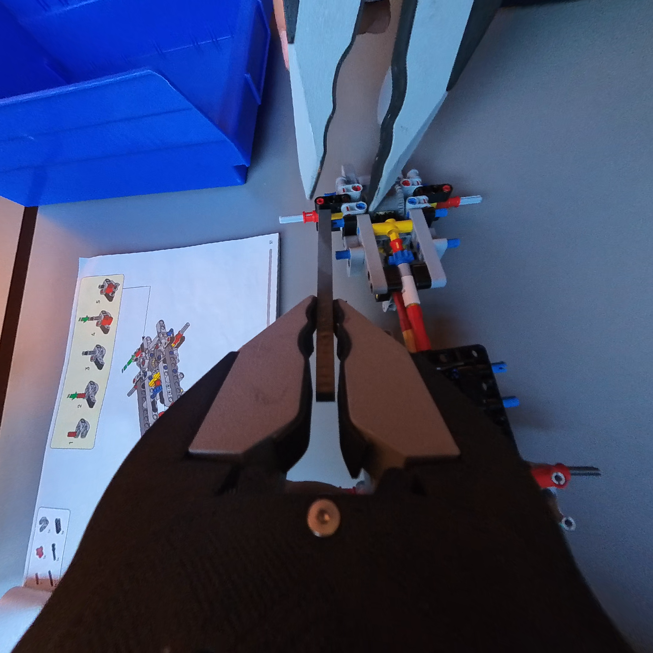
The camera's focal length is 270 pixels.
(1) how far away is the spot at pixel column 339, row 196 from the camera in this shot
[meters] A rough figure will do. Number only.
Solution: 0.17
(2) Out of the spot at pixel column 607, row 111 and the spot at pixel column 146, row 42, which is closer in?
Solution: spot at pixel column 607, row 111
(3) closer one? the spot at pixel column 241, row 19 / the spot at pixel column 181, row 122
Solution: spot at pixel column 181, row 122
(4) Need to know the nearer one: the spot at pixel column 388, row 65 or the spot at pixel column 149, row 460.
Solution: spot at pixel column 149, row 460
